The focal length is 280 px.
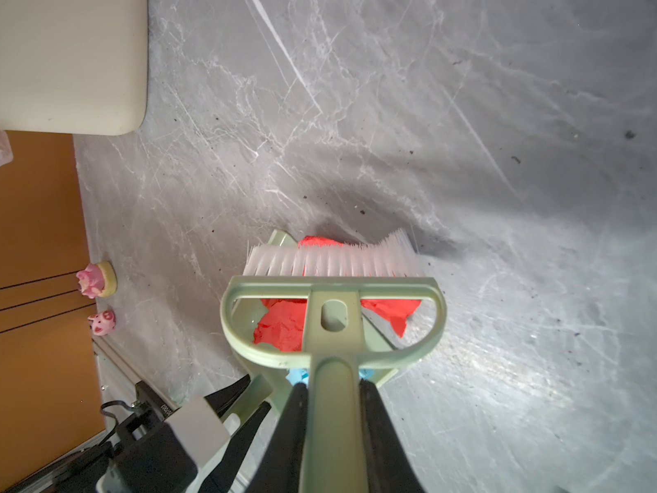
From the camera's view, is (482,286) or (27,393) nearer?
(482,286)

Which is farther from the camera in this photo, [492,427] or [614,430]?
[492,427]

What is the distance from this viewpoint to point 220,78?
0.775 feet

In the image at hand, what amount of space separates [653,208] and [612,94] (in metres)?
0.05

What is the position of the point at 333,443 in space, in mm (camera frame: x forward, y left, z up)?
(67, -1, -44)

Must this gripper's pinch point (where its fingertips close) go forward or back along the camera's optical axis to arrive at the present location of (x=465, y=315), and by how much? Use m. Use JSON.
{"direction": "forward", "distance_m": 0.064}

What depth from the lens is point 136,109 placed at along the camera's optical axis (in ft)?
0.99

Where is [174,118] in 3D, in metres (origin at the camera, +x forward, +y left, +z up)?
(0.285, 0.159, 0.124)

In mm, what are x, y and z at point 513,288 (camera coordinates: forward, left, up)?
(143, -97, -21)

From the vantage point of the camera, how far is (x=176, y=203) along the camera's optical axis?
0.31 m

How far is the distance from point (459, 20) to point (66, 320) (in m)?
0.76

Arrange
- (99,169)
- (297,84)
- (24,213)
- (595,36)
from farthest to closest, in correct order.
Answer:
1. (24,213)
2. (99,169)
3. (297,84)
4. (595,36)

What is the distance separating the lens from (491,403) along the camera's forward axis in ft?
0.53

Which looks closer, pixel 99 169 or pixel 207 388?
pixel 207 388

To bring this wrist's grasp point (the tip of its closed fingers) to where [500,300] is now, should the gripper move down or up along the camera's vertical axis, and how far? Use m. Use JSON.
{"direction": "up", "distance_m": 0.021}

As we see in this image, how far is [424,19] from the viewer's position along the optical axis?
143 mm

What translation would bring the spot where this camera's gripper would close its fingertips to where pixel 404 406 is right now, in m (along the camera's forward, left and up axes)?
(0.099, -0.052, -0.057)

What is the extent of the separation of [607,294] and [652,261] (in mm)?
20

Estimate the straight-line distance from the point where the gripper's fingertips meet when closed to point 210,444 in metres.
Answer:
0.09

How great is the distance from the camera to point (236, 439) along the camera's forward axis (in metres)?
0.21

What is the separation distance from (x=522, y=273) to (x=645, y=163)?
0.203ft

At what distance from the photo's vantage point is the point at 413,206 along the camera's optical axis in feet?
0.54

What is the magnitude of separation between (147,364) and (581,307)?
1.767ft

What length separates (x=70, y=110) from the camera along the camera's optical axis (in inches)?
10.30

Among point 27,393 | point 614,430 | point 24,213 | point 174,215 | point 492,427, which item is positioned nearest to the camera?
point 614,430

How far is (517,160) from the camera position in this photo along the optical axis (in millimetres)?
132

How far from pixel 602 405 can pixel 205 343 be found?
34.6cm
